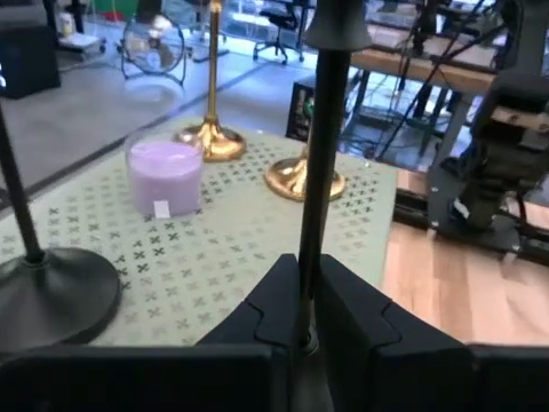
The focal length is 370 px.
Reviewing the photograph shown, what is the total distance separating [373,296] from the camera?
0.077 meters

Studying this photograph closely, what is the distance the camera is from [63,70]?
12.622 ft

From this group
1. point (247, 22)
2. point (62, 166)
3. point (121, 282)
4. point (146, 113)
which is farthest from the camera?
point (247, 22)

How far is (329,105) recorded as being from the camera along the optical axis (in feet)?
0.239

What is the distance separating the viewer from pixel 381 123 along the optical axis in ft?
10.225

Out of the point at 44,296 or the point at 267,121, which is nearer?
the point at 44,296

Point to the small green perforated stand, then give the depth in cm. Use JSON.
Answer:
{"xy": [248, 229], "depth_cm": 25.7}

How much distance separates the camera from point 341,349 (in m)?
0.075

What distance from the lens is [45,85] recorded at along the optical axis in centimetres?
343.4

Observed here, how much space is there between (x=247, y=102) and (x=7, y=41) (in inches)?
81.07

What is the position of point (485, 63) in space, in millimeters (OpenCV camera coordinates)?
(918, -619, 1605)

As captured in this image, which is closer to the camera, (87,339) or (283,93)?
(87,339)

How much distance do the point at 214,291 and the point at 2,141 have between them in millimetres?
121

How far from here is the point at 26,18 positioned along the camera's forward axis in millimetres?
3372

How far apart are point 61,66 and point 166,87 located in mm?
1124

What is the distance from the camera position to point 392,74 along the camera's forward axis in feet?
5.498

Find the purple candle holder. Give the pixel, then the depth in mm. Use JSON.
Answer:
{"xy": [165, 177], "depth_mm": 239}

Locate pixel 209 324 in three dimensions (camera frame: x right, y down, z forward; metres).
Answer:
(-0.033, 0.061, 0.189)

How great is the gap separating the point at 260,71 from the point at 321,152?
4904mm
